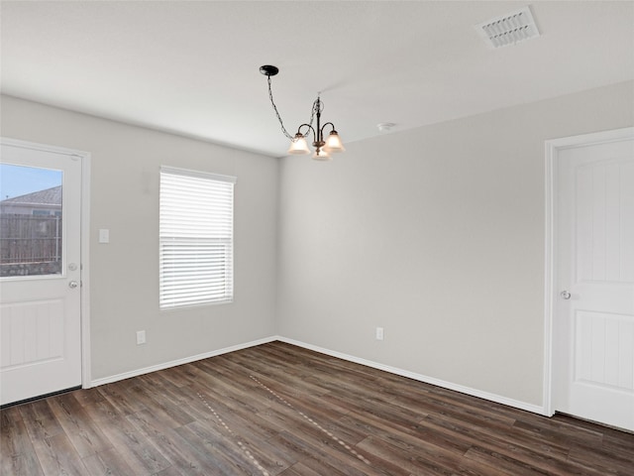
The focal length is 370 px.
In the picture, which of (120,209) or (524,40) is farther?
(120,209)

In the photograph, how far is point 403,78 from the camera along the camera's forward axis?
8.79 ft

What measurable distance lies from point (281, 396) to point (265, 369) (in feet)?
2.38

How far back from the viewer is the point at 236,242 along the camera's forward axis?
4754mm

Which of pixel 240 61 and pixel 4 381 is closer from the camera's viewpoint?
pixel 240 61

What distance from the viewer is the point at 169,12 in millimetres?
1914

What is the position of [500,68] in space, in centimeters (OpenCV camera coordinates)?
(123, -113, 251)

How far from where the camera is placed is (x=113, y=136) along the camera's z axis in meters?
3.66

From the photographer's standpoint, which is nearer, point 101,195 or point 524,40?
point 524,40

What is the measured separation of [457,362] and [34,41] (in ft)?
13.1

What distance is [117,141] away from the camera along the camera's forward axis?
12.1 ft

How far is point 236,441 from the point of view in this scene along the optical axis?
2.57 m

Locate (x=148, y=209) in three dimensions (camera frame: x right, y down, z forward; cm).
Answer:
(-178, -30, 394)

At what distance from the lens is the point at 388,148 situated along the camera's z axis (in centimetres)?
400

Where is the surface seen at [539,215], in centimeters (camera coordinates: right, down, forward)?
(180, -18, 303)

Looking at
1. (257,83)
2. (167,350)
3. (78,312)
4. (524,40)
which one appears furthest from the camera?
(167,350)

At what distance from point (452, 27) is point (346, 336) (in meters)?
3.33

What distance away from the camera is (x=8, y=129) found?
3061mm

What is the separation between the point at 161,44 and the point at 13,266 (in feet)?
7.50

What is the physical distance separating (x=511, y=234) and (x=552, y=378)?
1.18 metres

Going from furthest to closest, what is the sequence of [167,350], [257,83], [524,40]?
1. [167,350]
2. [257,83]
3. [524,40]

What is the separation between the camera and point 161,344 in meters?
4.04

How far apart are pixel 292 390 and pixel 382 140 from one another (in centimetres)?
270
